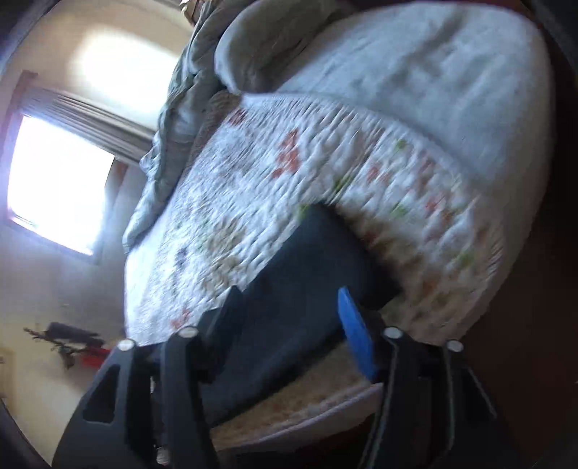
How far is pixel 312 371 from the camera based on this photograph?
0.606ft

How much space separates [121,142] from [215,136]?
159.0cm

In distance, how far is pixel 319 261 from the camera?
19.1 centimetres

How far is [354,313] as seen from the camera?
0.292ft

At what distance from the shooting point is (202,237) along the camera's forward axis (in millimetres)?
421

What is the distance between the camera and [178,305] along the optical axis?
43.6cm

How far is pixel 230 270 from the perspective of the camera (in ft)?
1.003

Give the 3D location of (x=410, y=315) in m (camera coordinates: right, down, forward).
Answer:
(0.091, 0.060, 0.143)

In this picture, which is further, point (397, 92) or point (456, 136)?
point (397, 92)

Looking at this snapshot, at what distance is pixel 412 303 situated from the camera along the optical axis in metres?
0.143

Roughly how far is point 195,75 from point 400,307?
860 millimetres

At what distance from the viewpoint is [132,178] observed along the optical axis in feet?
5.775

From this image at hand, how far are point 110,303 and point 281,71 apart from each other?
331.9 centimetres

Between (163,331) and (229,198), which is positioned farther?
(163,331)

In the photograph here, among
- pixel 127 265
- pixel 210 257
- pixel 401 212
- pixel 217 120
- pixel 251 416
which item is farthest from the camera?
pixel 127 265

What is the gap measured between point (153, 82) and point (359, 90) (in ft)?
6.924

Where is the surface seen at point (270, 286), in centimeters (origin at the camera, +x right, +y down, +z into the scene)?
(-2.0, 5.1, 21.9)
